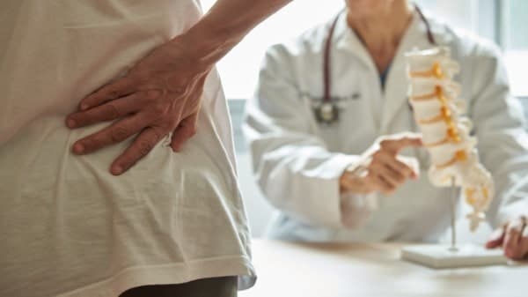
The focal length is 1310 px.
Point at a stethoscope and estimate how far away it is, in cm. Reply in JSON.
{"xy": [331, 104], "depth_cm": 249.2}
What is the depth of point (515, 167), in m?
2.33
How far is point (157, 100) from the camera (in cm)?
138.4
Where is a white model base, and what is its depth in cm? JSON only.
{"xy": [453, 256], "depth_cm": 195.4}
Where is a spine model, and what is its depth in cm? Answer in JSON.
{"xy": [448, 129], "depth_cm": 197.0}
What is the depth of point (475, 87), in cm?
248.3
